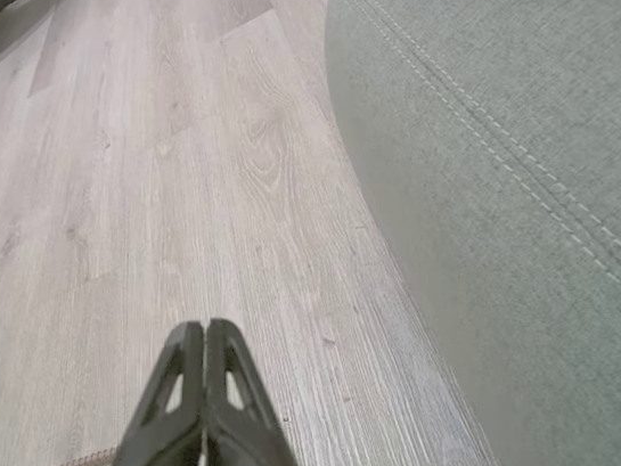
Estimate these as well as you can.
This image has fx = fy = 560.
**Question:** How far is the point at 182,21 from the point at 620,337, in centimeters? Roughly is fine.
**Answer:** 144 cm.

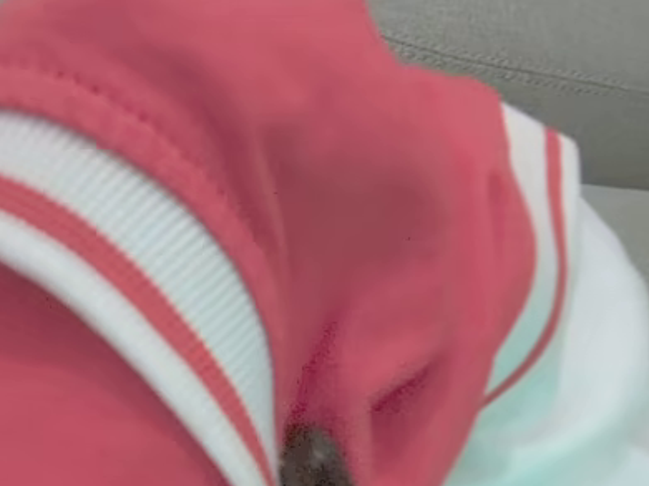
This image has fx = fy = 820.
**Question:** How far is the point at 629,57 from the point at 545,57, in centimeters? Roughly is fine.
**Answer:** 7 cm.

